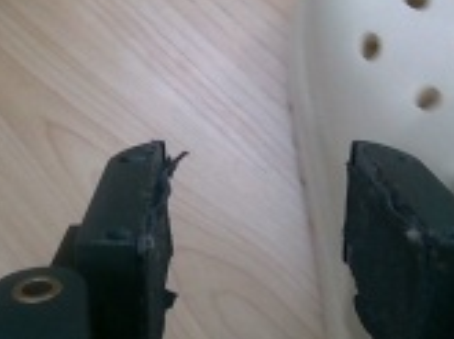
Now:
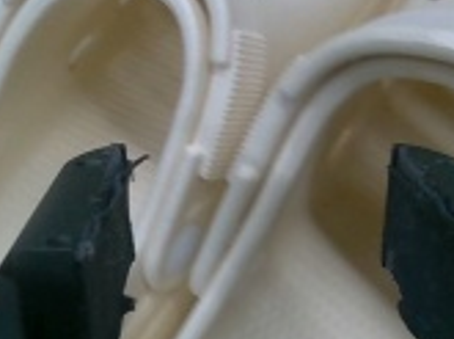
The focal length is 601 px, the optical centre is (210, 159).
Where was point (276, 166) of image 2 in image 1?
moved
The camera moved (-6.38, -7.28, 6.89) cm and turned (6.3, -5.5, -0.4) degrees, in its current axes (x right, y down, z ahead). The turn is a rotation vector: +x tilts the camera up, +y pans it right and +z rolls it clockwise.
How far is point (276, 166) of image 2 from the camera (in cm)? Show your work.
In image 1: it moved, so can't triangulate
Depth: about 14.7 cm
